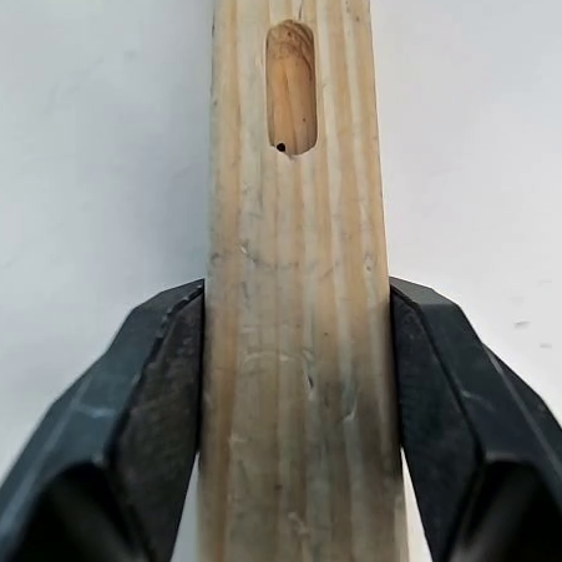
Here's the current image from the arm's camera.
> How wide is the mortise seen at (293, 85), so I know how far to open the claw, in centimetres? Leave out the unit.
1.2
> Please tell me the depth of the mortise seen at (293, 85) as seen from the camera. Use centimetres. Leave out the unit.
9.5
